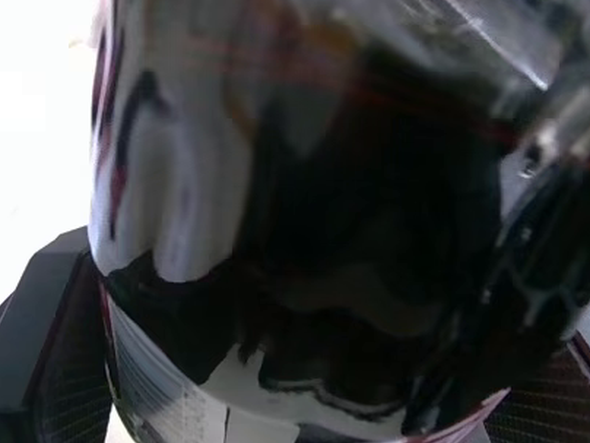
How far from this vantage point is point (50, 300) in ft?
0.216

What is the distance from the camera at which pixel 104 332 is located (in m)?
0.069

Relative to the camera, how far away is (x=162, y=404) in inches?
2.49

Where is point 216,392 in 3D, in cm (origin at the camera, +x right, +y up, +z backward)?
(-0.8, -1.7, -5.8)

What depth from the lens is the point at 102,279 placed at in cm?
6.2

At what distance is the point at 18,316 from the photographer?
0.064m

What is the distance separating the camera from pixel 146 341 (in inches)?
2.33

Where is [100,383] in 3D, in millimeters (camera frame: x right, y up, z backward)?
(-25, -21, -73)

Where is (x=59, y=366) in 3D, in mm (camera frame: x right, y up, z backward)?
(-26, -16, -61)

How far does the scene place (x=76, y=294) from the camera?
2.65 inches

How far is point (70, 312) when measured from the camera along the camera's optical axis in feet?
0.214

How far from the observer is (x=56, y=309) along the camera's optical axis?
6.5cm
